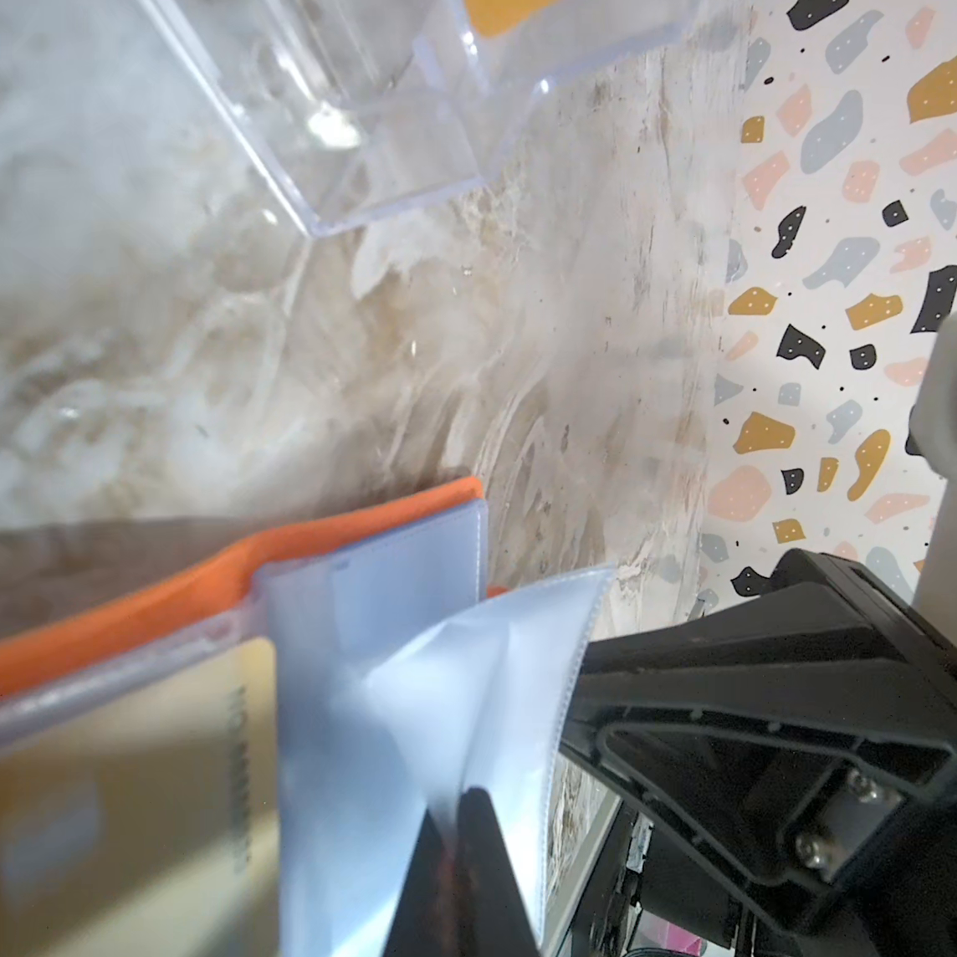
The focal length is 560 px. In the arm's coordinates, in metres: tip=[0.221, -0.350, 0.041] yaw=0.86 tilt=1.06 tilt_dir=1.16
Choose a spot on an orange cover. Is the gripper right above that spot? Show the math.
Orange cover: at (169, 604)
Going straight down, the gripper lands at: (316, 772)
Error right in the image ≈ -0.027 m
Error up in the image ≈ 0.041 m
Image right, in the arm's axes = (cos(yaw), sin(yaw)) = (cos(0.86), sin(0.86)) = (0.652, 0.758)
Image up, in the arm's axes = (-sin(yaw), cos(yaw)) = (-0.758, 0.652)
Move = error right × image right + error up × image up = -0.027 × (0.652, 0.758) + 0.041 × (-0.758, 0.652) = (-0.049, 0.006) m
Target = tip + move = (0.221, -0.350) + (-0.049, 0.006) = (0.172, -0.344) m
Length of the move = √((-0.049)² + 0.006²) = 0.049 m
Lined up (within 0.02 m)? 0.049 ≥ 0.02, so no
